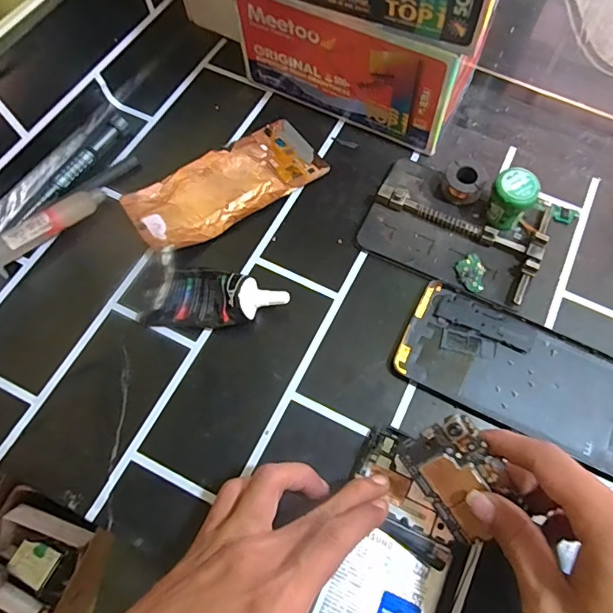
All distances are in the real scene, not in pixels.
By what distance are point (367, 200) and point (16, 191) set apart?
0.264 m

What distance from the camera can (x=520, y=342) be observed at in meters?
0.313

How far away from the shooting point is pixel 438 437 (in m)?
0.251

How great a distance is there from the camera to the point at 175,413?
318mm

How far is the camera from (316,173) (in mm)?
377

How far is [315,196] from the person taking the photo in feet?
1.217

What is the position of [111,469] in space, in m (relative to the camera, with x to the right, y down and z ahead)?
(-0.116, 0.098, 0.303)

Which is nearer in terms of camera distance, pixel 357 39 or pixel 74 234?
pixel 357 39

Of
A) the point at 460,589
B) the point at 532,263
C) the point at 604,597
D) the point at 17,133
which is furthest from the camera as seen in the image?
the point at 17,133

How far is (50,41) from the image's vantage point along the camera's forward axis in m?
0.345

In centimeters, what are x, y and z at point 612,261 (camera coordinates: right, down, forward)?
(23.1, -3.5, 33.8)

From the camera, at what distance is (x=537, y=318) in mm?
328

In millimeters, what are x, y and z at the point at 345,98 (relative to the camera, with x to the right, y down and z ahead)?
(33, -169, 374)

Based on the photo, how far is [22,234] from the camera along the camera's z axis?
13.55 inches

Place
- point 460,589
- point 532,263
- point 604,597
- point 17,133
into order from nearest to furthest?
point 604,597, point 460,589, point 532,263, point 17,133

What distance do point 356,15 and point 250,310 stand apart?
205 millimetres

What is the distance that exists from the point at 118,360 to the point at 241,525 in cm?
14.5

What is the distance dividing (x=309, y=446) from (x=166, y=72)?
357 millimetres

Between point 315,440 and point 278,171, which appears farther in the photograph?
point 278,171

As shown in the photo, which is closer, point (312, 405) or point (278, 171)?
point (312, 405)

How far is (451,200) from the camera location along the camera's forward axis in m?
0.355

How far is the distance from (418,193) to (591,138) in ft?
0.548

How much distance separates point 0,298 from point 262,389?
0.196m
